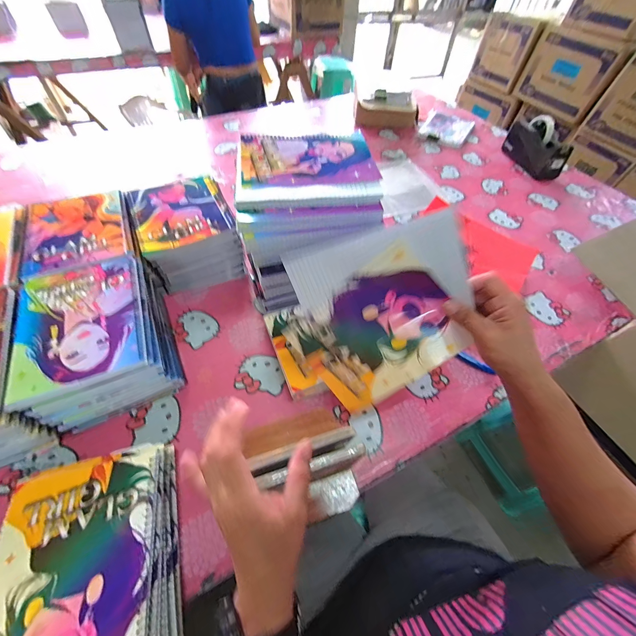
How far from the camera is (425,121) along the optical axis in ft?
3.502

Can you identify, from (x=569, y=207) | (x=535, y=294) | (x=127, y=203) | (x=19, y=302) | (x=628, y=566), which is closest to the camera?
(x=628, y=566)

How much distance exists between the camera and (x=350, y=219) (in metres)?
0.401

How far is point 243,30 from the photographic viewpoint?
1.365 meters

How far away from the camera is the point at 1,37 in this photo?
5.067 ft

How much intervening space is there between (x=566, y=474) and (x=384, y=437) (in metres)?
0.209

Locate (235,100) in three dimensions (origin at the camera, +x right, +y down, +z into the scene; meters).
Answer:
(-0.422, -1.110, 1.467)

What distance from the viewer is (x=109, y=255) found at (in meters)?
0.459

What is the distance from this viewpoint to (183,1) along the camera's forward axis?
47.42 inches

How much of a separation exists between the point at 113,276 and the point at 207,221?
6.86 inches

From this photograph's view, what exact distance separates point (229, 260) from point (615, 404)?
31.64 inches

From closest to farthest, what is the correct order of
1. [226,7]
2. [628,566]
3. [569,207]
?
[628,566] → [569,207] → [226,7]

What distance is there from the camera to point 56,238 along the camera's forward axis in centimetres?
47.9

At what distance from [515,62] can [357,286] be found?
6.914 feet

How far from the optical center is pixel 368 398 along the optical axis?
384 mm

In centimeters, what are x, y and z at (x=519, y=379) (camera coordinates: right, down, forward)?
(20.1, 6.1, 28.6)

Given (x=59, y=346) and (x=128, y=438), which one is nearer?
(x=59, y=346)

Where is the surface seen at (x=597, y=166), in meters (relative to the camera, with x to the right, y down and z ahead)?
(1.355, -0.732, 1.393)

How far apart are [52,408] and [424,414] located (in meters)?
0.513

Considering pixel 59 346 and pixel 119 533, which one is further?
pixel 59 346

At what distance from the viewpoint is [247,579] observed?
21.6cm

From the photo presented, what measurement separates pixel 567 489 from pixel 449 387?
0.650ft

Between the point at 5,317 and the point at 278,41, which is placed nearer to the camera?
the point at 5,317
